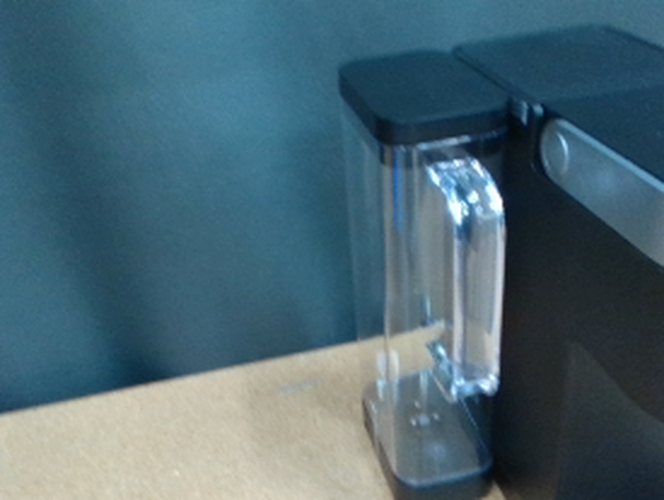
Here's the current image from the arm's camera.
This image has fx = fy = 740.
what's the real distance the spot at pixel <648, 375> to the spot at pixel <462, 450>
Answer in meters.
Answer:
~0.220 meters
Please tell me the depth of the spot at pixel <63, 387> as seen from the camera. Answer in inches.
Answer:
~27.4 inches
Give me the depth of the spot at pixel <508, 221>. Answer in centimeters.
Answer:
~44.7 centimeters
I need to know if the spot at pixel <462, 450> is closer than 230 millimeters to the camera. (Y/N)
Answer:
N
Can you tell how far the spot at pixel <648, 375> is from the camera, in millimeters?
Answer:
~341 millimeters
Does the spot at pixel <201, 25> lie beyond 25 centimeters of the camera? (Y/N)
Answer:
Y
